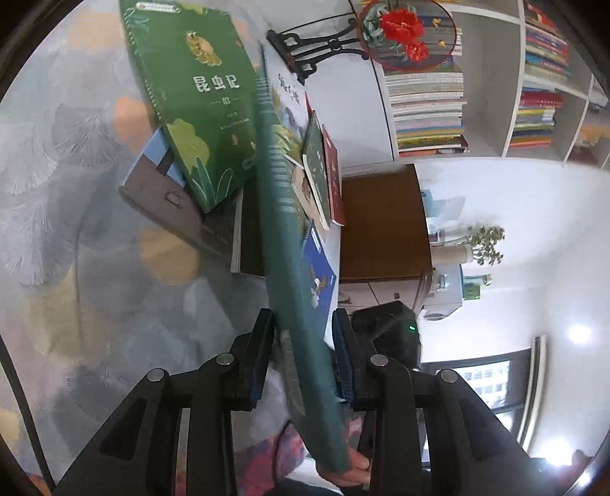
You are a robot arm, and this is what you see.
<question>Camera-wise, the spot at (157, 128) or the spot at (347, 334), which is closer? Reply in plain English.</question>
<answer>Closer: the spot at (347, 334)</answer>
<question>Please identify which of the spot at (401, 343) and the spot at (283, 91) is nearest the camera. Reply in plain English.</question>
<answer>The spot at (401, 343), it seems.</answer>
<question>is the spot at (248, 368) nearer to camera compared to the spot at (451, 144)</question>
<answer>yes</answer>
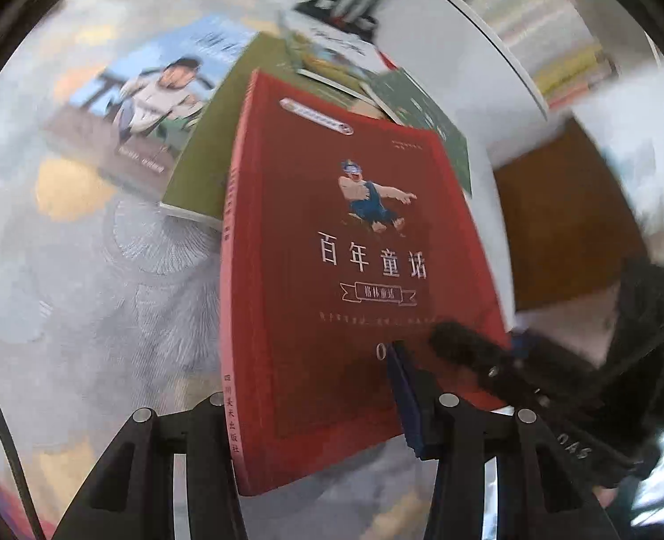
<question>Camera-wise, the spot at (231, 448) or the spot at (180, 318), which is closer? Reply in plain English.</question>
<answer>Closer: the spot at (231, 448)</answer>
<question>Please identify which of the spot at (323, 220) and the spot at (366, 141) is nearest the camera. Reply in plain English.</question>
<answer>The spot at (323, 220), it seems.</answer>
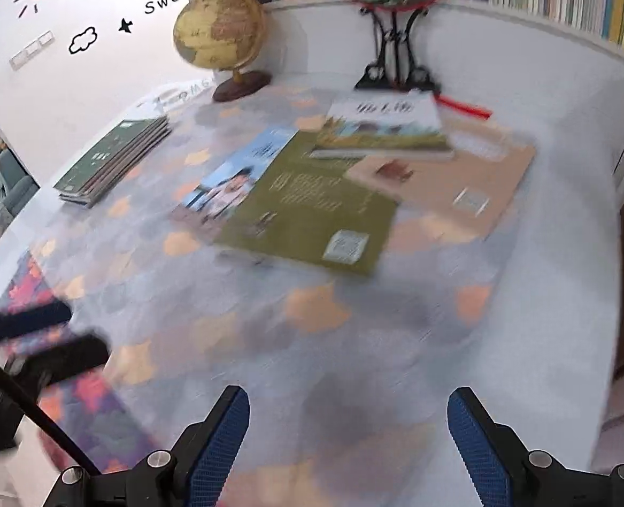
<question>Camera-wise, the spot at (392, 234) or the spot at (252, 106), which is closer? Reply in plain English.</question>
<answer>Closer: the spot at (392, 234)</answer>
<question>Please identify which of the spot at (344, 465) and the spot at (325, 203) is nearest the camera. Reply in plain English.</question>
<answer>The spot at (344, 465), it seems.</answer>
